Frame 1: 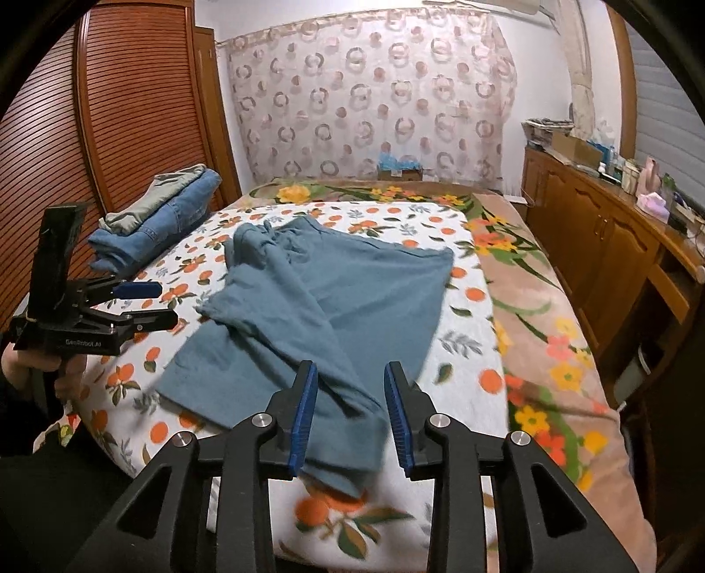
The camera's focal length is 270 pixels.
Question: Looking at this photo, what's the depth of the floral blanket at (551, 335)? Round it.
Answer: roughly 18 inches

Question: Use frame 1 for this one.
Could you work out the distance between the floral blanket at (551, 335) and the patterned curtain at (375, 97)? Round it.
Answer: roughly 67 inches

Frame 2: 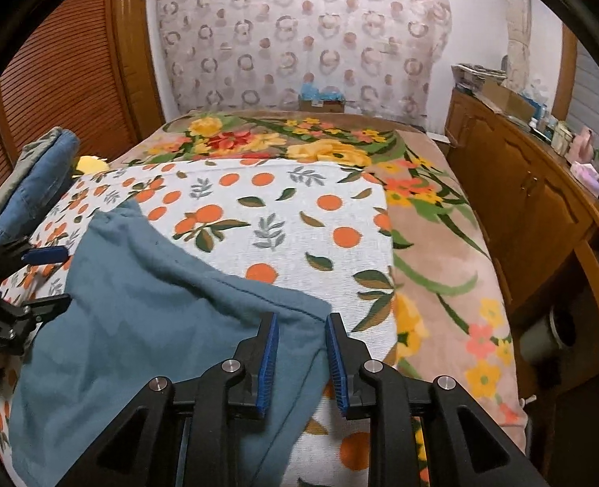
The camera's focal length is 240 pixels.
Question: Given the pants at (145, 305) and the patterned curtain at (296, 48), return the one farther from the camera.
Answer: the patterned curtain

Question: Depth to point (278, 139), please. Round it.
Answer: roughly 33 inches

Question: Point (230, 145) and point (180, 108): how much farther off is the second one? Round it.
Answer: roughly 31 inches

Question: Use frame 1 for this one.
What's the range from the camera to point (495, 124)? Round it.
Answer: roughly 51 inches

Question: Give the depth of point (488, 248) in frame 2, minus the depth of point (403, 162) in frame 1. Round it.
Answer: -27 inches

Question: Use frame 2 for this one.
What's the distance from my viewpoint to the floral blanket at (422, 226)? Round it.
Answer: roughly 20 inches

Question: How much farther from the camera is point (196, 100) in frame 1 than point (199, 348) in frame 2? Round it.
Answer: 30 inches

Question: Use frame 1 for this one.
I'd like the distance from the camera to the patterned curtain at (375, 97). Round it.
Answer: roughly 56 inches

